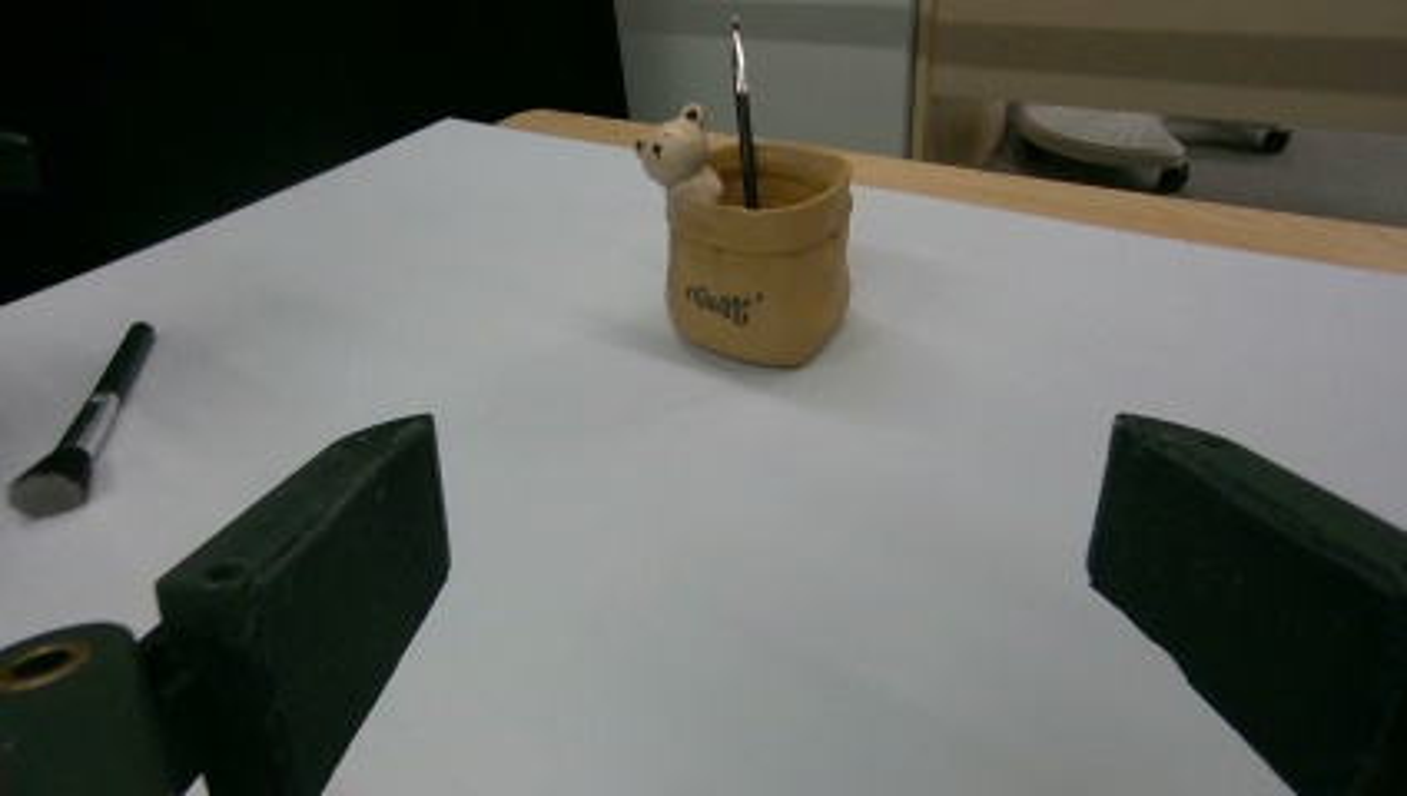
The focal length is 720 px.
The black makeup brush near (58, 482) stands 1.6 cm high.
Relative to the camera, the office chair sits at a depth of 170.4 cm.
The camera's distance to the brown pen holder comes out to 29.1 cm.
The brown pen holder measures 7.3 cm across.
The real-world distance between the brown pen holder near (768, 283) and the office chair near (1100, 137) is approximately 178.0 cm.
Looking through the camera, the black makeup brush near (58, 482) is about 29.5 cm away.
